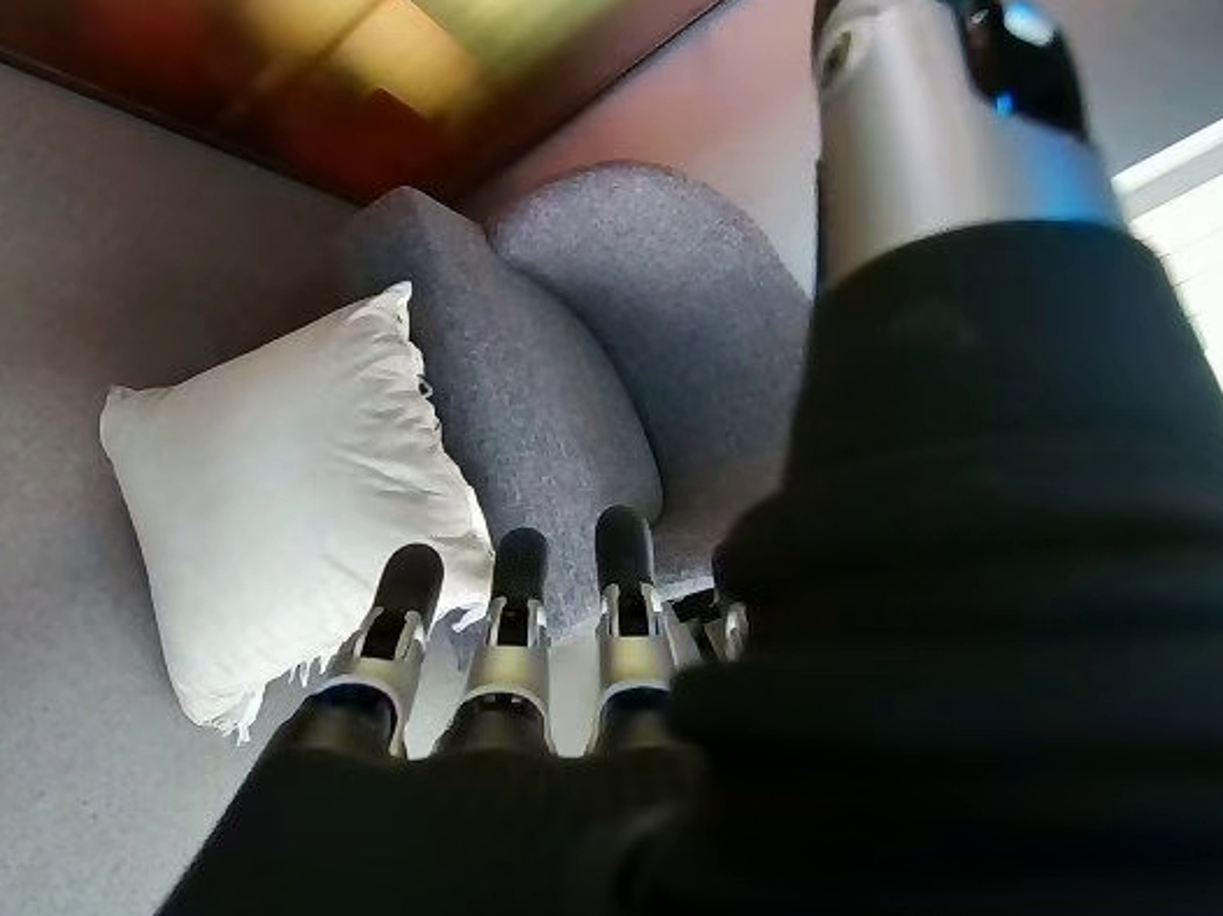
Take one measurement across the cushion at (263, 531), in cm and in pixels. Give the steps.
Real span ~ 34.0 cm
Edges: (145, 569), (458, 470)
Apparent span = sqrt((458 - 145)**2 + (569 - 470)**2) = 328 px
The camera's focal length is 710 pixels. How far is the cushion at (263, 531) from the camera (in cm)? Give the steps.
Depth = focal length * real span / apparent span = 710 * 34.0 / 328 = 73.6 cm
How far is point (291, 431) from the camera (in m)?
0.745
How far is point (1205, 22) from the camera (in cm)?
125.0
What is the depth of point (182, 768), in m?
0.761
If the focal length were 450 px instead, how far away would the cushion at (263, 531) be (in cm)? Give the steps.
Depth = focal length * real span / apparent span = 450 * 34.0 / 328 = 46.6 cm
